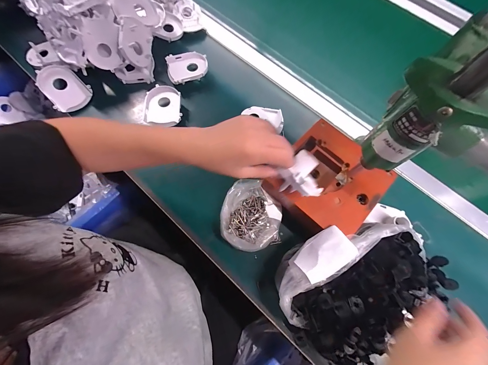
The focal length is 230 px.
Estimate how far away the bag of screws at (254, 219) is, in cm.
38.3
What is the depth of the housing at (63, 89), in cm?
44.0
